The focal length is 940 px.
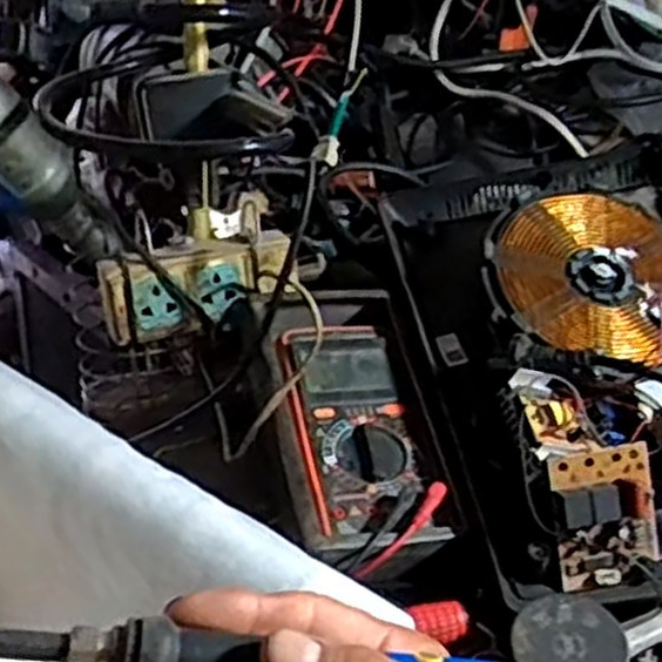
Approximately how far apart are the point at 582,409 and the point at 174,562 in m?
0.273

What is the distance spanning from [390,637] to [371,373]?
0.333 m

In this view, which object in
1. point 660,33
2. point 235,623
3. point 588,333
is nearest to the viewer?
point 235,623

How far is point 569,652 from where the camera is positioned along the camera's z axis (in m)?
0.453

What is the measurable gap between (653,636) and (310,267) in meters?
0.347

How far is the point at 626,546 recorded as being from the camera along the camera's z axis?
0.517 m

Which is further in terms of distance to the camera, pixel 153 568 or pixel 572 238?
pixel 572 238

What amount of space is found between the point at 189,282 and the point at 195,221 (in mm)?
58

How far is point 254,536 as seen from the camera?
0.394m

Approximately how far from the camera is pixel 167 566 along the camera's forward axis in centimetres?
39.2

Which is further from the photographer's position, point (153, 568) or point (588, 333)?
point (588, 333)

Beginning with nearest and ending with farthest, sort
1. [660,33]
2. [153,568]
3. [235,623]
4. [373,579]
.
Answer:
1. [235,623]
2. [153,568]
3. [373,579]
4. [660,33]

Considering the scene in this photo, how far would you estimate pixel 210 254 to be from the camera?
634 millimetres

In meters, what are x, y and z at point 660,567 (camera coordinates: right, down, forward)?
(0.189, 0.136, 0.528)

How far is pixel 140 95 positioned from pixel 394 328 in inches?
8.96

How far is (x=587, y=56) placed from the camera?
0.964 metres

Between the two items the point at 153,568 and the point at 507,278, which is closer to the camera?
the point at 153,568

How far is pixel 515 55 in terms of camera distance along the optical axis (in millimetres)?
942

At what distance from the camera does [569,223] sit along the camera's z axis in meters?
0.669

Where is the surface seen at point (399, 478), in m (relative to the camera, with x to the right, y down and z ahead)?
(0.042, 0.089, 0.563)

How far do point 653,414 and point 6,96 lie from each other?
1.389 feet

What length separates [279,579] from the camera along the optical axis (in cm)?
37.4

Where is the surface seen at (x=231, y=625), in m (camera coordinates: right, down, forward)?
(-0.030, 0.090, 0.281)
